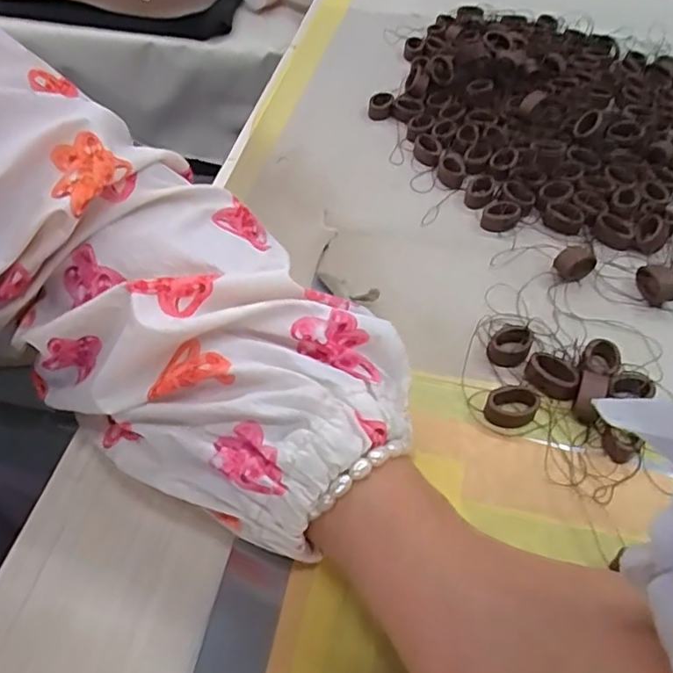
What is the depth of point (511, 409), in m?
0.245
